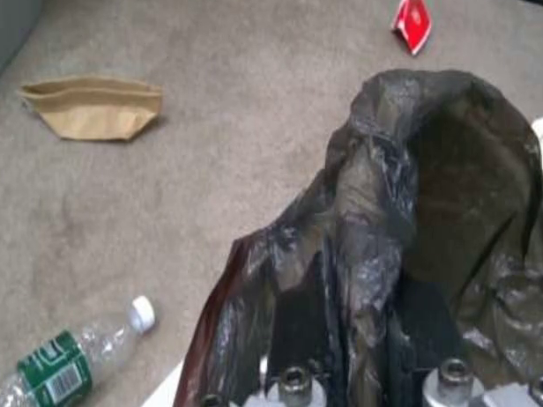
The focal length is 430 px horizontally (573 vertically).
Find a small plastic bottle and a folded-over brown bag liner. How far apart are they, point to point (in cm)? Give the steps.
Small plastic bottle: at (81, 358), depth ≈ 48.1 cm
Folded-over brown bag liner: at (86, 107), depth ≈ 72.5 cm
Gap in the image plane ≈ 30.4 cm
Depth gap = 72.5 - 48.1 = 24.4 cm
Distance = sqrt(gap in the image plane^2 + depth gap^2) = sqrt(30.4^2 + 24.4^2) = 39.0 cm
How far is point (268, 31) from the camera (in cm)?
98.9
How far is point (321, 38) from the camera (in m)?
1.016
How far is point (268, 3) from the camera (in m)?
1.055
